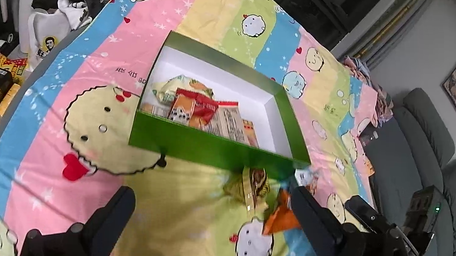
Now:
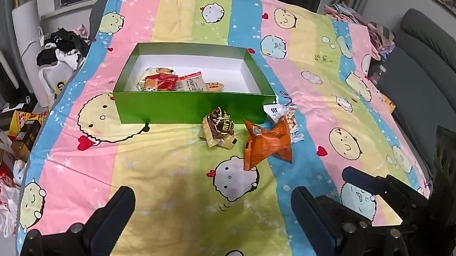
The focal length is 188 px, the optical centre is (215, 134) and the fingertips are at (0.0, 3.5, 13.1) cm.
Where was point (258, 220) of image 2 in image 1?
out of view
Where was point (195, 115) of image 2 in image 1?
[224, 160]
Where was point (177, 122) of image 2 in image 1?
[201, 162]
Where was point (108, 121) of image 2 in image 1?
[111, 136]
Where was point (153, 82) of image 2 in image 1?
[188, 103]
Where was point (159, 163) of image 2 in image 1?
[179, 221]
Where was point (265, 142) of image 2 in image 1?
[294, 216]
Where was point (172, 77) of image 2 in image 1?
[211, 103]
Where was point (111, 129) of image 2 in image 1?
[114, 151]
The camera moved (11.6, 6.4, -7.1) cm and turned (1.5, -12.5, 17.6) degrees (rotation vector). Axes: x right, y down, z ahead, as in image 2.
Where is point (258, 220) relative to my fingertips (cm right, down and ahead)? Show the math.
Same point in image 1: out of view, so can't triangulate
Depth by eye: about 22.6 cm
Right of the camera: about 5.7 cm
Down from the camera: about 11.4 cm
From the fingertips = (right, down, depth) - fingertips = (5.7, 11.4, 22.6) - (0.0, 3.5, 13.1) = (5.7, 7.9, 9.5) cm
Between the fingers? no
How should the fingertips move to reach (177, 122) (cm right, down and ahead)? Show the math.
Same point in image 1: (201, 162)
Lens distortion: small
With the camera's turn undone = (201, 162) rotated by (-1.5, 12.5, -17.6) degrees = (252, 164)
Shift in x = 252 - 177 = 75 px
Pixels from centre = 252 - 215 = 37 px
Depth = (focal length * move right - pixels from centre * move ahead) / shift = (188 * 11.6 - 37 * (-7.1)) / 75 = (2180.8 - (-262.7)) / 75 = 2443.5 / 75 = 32.6 cm
Right of the camera: about -6.6 cm
Down from the camera: about -2.3 cm
From the fingertips = (right, down, depth) - fingertips = (-6.6, -2.3, 32.6) - (0.0, 3.5, 13.1) = (-6.6, -5.8, 19.5) cm
Between the fingers? no
